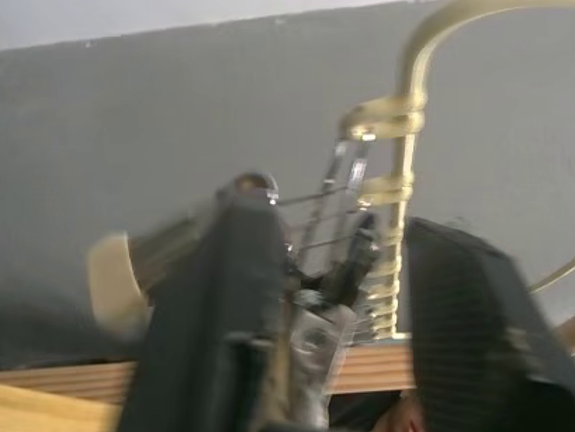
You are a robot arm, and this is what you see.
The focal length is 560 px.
| depth of the point at [343, 322] (centimetres) | 10.8 |
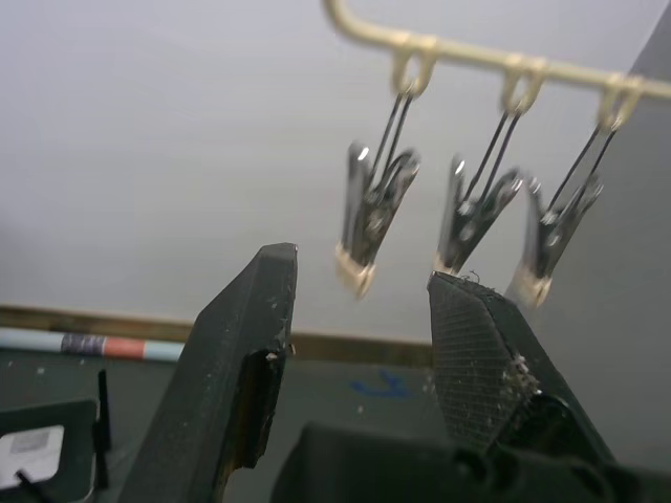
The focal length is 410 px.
| depth of the point at [495, 362] (centimetres) | 7.2 |
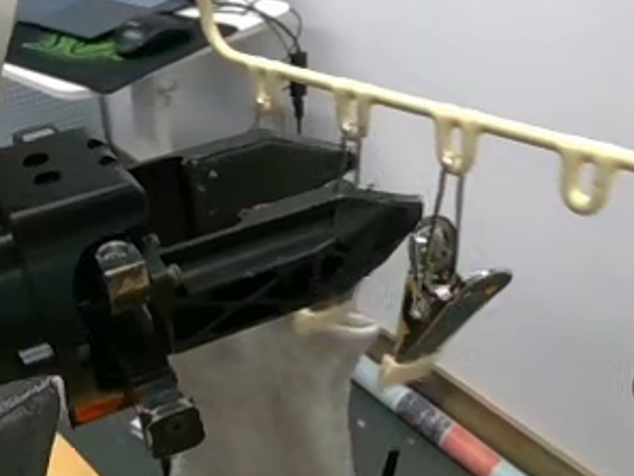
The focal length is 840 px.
| depth of the point at [9, 299] (centimetres) | 16.9 |
